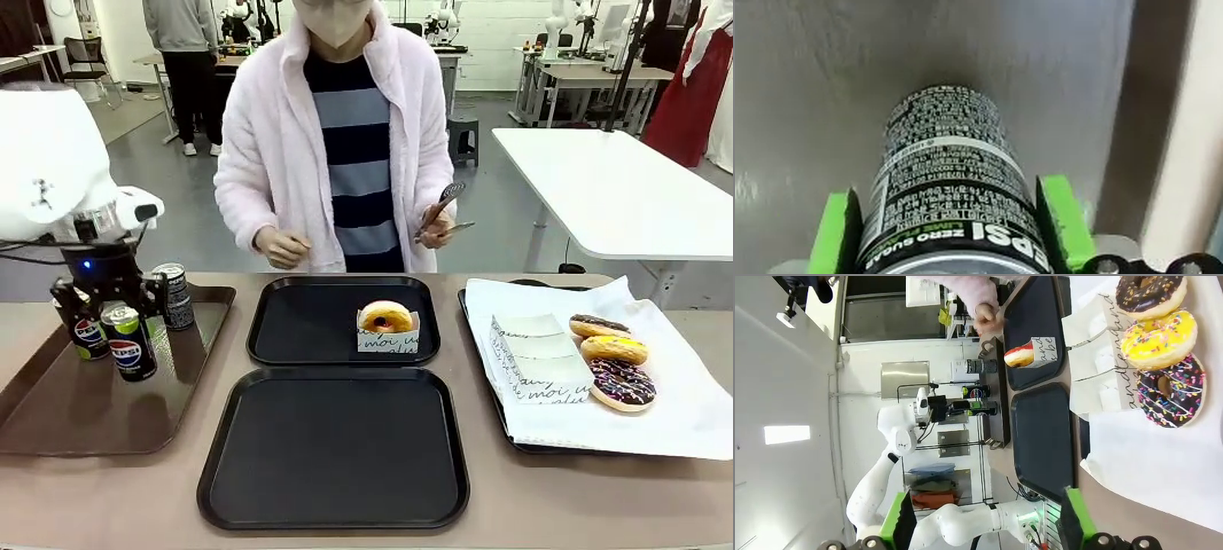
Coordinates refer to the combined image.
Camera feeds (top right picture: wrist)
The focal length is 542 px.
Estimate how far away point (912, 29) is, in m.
0.226
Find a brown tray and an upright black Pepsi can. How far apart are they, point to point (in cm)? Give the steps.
Brown tray: pixel (829, 11), depth ≈ 22.5 cm
Upright black Pepsi can: pixel (948, 201), depth ≈ 11.8 cm
Gap in the image plane ≈ 6.9 cm
Depth gap = 22.5 − 11.8 = 10.7 cm
Straight-line distance = √(gap in the image plane² + depth gap²) = √(6.9² + 10.7²) = 12.7 cm
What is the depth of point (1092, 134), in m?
0.240
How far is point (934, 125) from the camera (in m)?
0.160
